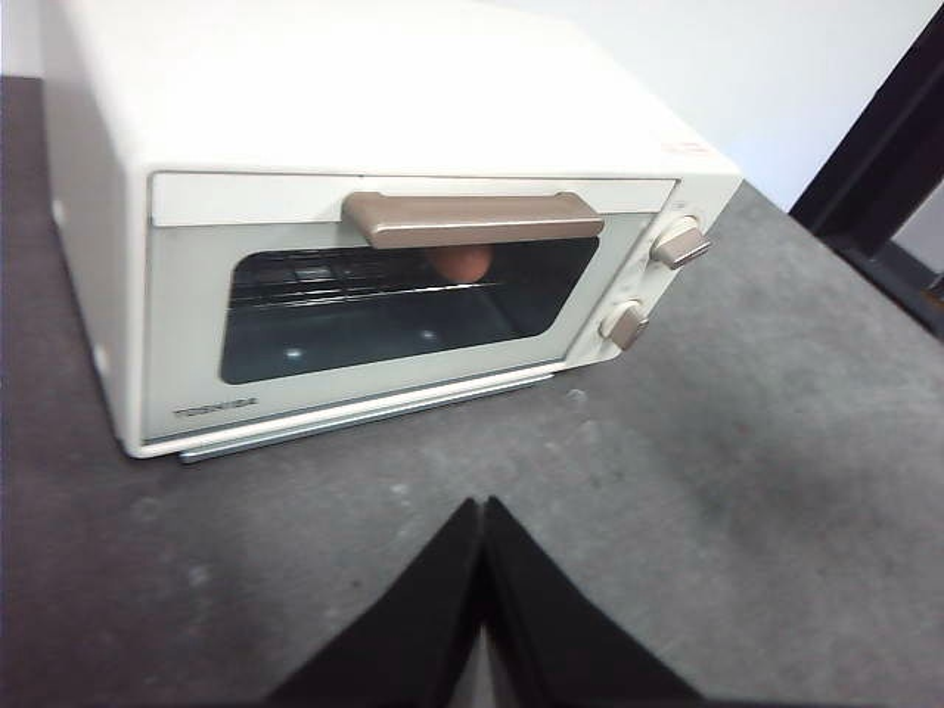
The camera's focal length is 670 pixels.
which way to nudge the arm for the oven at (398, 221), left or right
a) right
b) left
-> b
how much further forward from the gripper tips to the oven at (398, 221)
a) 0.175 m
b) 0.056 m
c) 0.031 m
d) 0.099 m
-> a
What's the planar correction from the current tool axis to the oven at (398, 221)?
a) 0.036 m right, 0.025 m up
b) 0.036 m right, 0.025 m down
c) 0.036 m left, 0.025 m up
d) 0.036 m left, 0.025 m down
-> c
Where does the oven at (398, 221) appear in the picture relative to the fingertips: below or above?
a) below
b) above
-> b
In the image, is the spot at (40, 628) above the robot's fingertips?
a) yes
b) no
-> b
